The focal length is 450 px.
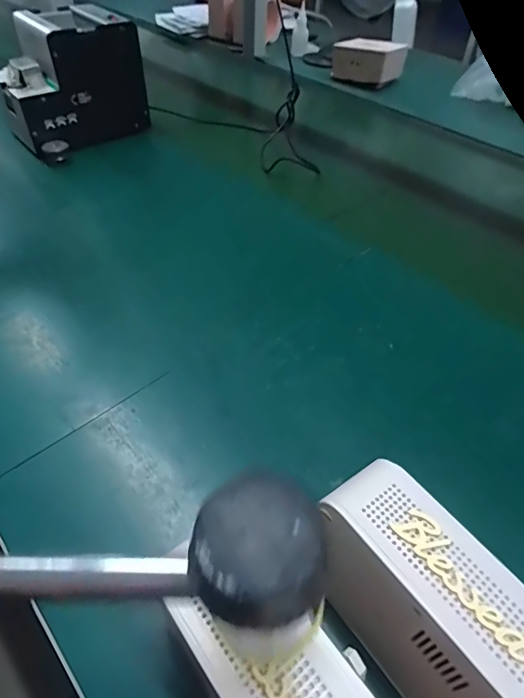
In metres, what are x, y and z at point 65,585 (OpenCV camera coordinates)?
(-0.056, 0.067, 0.127)

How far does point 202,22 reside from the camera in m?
1.148

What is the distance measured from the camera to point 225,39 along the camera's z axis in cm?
109.4

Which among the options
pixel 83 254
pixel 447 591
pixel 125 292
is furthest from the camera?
pixel 125 292

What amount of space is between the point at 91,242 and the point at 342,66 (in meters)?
0.624

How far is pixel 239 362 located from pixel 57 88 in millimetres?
491

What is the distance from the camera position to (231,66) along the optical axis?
1.099 meters

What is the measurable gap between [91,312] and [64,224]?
18.1 cm

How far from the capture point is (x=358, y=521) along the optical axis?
20.2cm

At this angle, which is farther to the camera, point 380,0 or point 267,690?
point 380,0

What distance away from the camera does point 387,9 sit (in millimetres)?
1267

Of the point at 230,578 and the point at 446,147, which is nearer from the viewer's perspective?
the point at 230,578

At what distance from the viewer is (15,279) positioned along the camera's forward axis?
2.336 ft

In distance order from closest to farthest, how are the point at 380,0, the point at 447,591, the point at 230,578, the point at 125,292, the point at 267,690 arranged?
the point at 230,578
the point at 267,690
the point at 447,591
the point at 125,292
the point at 380,0

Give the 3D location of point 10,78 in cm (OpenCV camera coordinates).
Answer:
(-34.5, -37.3, 61.5)

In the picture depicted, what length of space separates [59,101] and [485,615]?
0.722 m

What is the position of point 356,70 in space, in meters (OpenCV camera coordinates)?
(0.192, -0.564, 0.906)

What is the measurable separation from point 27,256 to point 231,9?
0.814m

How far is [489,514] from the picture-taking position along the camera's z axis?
30.4 cm

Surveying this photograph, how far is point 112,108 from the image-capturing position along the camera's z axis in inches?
25.80

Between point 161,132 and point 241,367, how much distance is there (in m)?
0.537

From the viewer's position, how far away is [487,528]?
0.296m

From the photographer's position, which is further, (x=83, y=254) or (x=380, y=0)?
(x=380, y=0)
